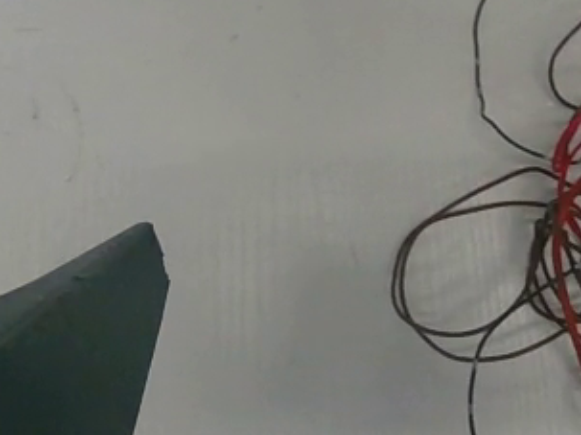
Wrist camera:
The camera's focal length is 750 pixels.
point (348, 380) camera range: 294mm
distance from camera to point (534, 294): 285mm
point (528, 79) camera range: 291mm
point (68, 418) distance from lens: 111mm
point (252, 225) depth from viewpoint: 302mm
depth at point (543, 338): 286mm
